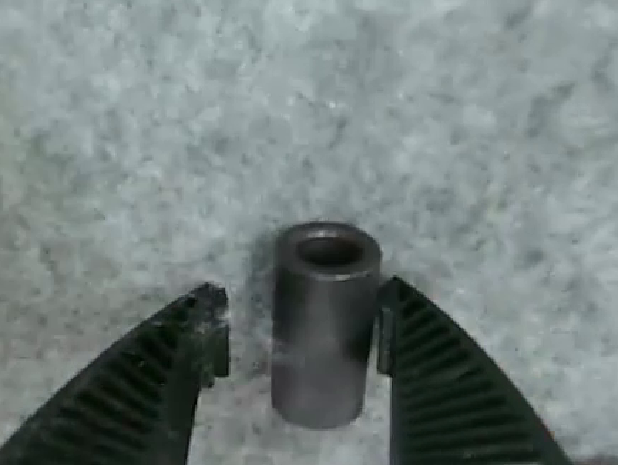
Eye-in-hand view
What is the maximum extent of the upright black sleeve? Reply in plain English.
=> The overall length of the upright black sleeve works out to 3.9 cm.
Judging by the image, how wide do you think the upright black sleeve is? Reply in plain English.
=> Side to side, the width of the upright black sleeve is about 1.7 cm.
